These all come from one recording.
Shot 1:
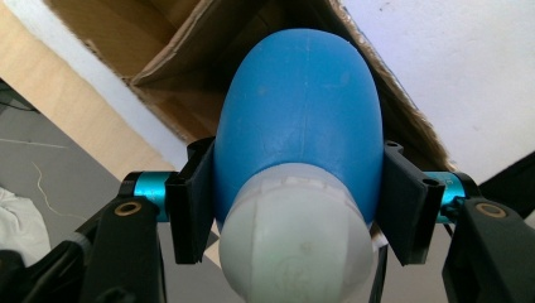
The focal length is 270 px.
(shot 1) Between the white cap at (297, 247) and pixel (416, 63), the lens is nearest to the white cap at (297, 247).
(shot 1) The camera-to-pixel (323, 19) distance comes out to 15.4 centimeters.
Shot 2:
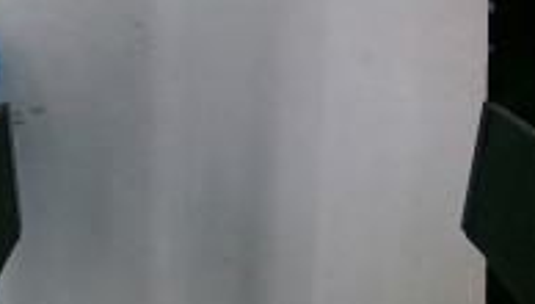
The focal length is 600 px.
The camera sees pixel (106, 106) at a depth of 19.9 centimeters.
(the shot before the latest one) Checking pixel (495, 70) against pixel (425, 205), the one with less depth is pixel (425, 205).
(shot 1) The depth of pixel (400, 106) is 13.2 centimeters.
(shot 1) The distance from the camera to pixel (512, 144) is 28.7 centimeters.
